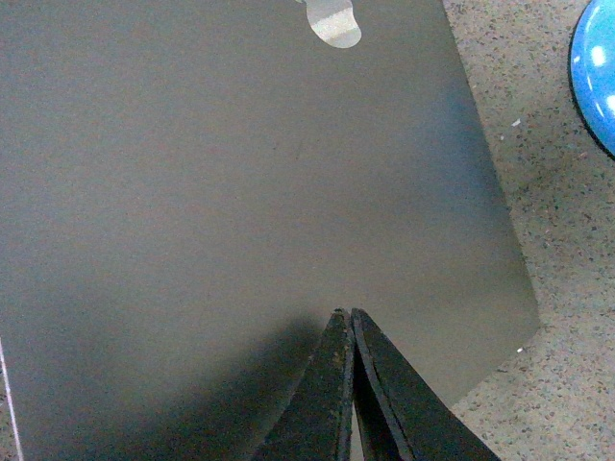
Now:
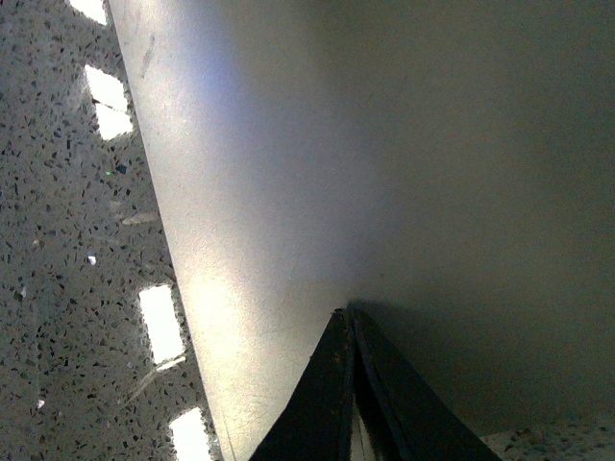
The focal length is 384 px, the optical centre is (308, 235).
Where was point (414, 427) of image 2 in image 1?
on the gripper
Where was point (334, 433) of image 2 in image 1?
on the gripper
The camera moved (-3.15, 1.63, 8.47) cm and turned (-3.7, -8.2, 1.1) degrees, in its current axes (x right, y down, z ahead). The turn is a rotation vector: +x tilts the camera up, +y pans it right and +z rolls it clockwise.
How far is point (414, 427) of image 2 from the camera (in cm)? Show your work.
In image 1: it moves with the camera, so can't triangulate
Estimated depth ≈ 6.1 cm
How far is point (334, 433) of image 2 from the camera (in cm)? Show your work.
In image 1: it moves with the camera, so can't triangulate
Estimated depth ≈ 6.0 cm
